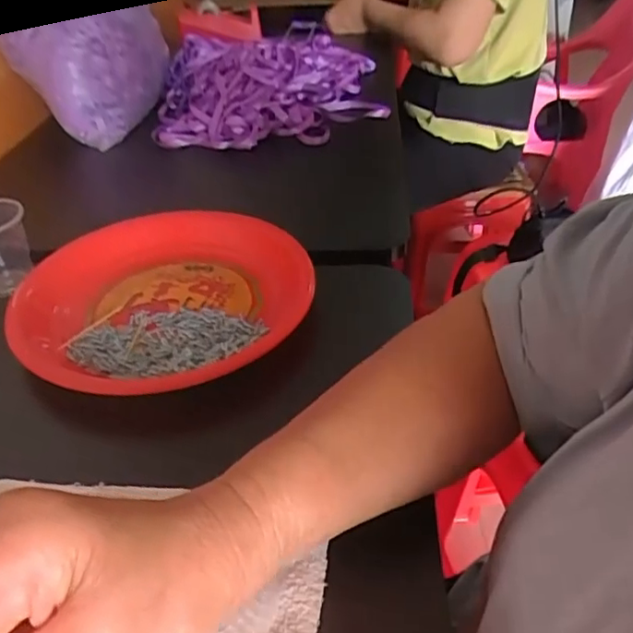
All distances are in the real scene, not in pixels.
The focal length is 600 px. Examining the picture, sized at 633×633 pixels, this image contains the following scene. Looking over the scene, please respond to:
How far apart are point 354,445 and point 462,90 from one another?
0.944m

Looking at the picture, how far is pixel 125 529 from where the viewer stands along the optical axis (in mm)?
190

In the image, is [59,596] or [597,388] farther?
[597,388]

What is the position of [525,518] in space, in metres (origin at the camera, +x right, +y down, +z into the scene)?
(0.100, 0.096, 0.284)

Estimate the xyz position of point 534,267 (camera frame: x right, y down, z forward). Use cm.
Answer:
(11.9, -2.7, 32.5)

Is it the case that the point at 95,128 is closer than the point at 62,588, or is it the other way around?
the point at 62,588

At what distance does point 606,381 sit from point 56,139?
0.714m

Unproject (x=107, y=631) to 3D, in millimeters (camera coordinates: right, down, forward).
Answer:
(-61, 92, 173)

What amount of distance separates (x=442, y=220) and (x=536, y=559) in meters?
1.032

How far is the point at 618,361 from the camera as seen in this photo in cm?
25.1

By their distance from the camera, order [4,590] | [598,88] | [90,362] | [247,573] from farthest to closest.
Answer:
[598,88] → [90,362] → [247,573] → [4,590]

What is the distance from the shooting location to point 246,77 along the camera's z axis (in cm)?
74.6

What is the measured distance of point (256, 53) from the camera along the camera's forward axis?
2.410 feet

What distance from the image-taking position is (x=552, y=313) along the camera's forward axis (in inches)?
11.23

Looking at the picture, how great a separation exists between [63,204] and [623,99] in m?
1.625

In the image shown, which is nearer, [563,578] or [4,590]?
[4,590]

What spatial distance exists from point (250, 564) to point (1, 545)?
0.085 metres

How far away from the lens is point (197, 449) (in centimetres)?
40.1

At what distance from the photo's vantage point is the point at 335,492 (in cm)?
25.3

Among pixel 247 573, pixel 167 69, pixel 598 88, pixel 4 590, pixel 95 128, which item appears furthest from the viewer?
pixel 598 88

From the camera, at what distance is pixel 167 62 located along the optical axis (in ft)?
2.698

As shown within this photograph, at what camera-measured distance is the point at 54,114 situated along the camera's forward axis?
0.736 meters

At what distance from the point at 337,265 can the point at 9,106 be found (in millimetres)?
463
